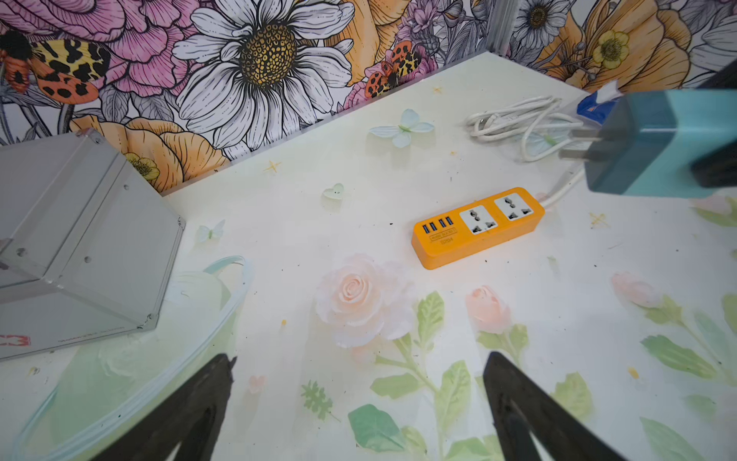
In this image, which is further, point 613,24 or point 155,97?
point 613,24

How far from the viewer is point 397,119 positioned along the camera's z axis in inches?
20.31

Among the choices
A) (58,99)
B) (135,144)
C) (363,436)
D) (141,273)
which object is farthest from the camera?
(135,144)

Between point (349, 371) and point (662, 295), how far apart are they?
0.345 meters

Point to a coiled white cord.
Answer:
(514, 119)

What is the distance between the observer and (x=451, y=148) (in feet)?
1.474

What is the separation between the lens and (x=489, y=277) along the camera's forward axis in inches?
12.16

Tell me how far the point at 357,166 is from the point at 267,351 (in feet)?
0.961

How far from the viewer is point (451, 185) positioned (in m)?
0.400

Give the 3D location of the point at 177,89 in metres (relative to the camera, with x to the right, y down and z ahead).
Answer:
(-0.283, -0.193, 0.401)

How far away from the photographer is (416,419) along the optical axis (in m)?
0.237

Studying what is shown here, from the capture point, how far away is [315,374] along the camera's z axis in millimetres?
267

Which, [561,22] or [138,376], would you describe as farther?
[561,22]

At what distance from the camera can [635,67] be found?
489 mm

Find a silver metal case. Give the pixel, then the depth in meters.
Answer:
(80, 247), 0.244 meters

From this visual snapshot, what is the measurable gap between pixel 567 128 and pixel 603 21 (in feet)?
0.846

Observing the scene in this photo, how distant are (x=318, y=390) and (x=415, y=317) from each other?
0.403ft

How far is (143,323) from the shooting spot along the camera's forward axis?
0.299m

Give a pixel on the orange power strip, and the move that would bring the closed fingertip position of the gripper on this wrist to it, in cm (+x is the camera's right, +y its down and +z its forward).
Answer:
(478, 228), offset (14.3, -4.5, 21.9)

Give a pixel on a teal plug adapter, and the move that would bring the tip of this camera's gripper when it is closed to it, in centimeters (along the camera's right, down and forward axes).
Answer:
[654, 147], offset (11.8, -7.9, 0.9)

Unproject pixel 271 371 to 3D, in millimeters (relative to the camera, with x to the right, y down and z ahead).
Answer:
(-94, 147, 273)
